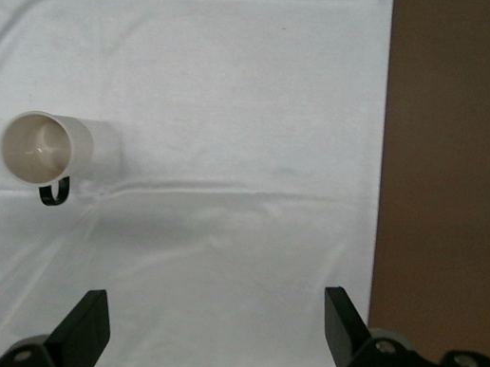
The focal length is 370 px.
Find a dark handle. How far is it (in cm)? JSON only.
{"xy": [48, 200], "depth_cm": 49.2}
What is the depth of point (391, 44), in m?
0.547
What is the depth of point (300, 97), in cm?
54.9
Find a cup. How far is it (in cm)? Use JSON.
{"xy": [45, 148], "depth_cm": 53.5}
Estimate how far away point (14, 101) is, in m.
0.537
